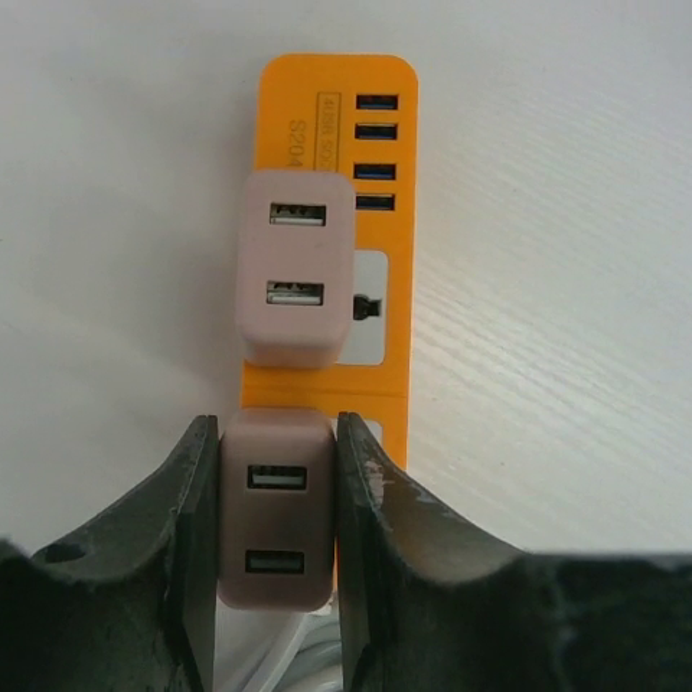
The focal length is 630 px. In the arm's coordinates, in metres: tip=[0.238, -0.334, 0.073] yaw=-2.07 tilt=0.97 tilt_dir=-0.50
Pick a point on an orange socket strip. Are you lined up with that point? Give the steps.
Orange socket strip: at (336, 100)
Going straight down, the gripper lands at: (281, 426)
Offset right in the image ~ 0.016 m
Offset up in the image ~ 0.092 m
Image right, in the arm's axes = (cos(yaw), sin(yaw)) = (cos(-2.07), sin(-2.07)) = (-0.479, -0.878)
Image up, in the arm's axes = (-sin(yaw), cos(yaw)) = (0.878, -0.479)
Move = offset right * image right + offset up * image up = 0.016 * (-0.479, -0.878) + 0.092 * (0.878, -0.479) = (0.073, -0.058) m
New position = tip + move = (0.238, -0.334) + (0.073, -0.058) = (0.311, -0.392) m
Length of the move = sqrt(0.073**2 + (-0.058)**2) = 0.093 m
Lined up (within 0.02 m)? 0.093 >= 0.02, so no
